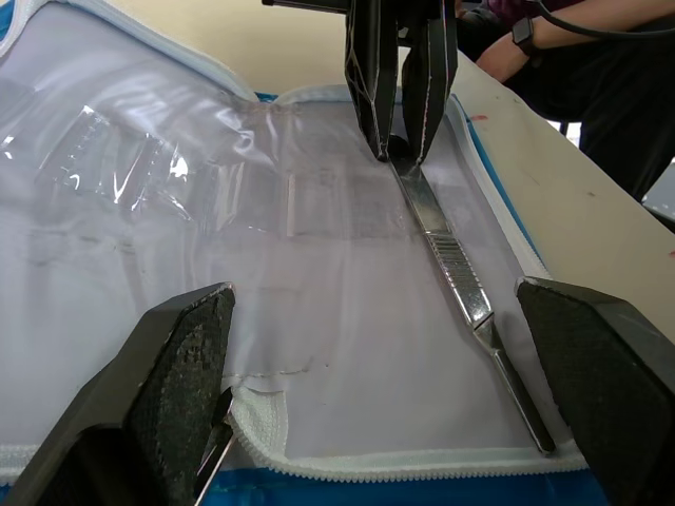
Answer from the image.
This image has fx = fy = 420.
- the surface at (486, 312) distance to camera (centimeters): 10.8
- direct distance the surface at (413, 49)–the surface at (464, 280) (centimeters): 9.3
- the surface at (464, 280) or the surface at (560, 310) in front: surface at (560, 310)
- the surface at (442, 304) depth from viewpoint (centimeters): 11.0
